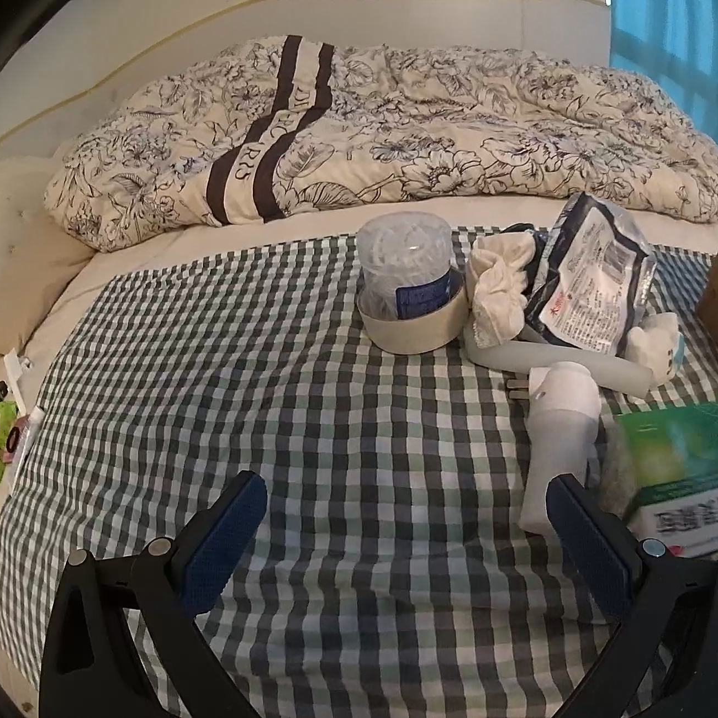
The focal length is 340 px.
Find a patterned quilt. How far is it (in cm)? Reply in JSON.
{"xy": [273, 128], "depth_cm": 48.2}
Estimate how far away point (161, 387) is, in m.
0.242
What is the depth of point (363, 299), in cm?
24.5
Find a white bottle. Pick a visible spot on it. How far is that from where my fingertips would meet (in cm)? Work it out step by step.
Where the fingertips would meet: at (404, 467), depth: about 13.1 cm
White bottle: at (405, 250), depth: about 20.4 cm
Forward = object depth - fingertip depth = 20.4 - 13.1 = 7.3 cm
Right of the fingertips: about 0.0 cm
Down from the fingertips: about -11.6 cm
Distance = sqrt(forward^2 + right^2 + down^2) = sqrt(7.3^2 + 0.0^2 + (-11.6)^2) = 13.7 cm
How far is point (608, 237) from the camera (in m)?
0.199
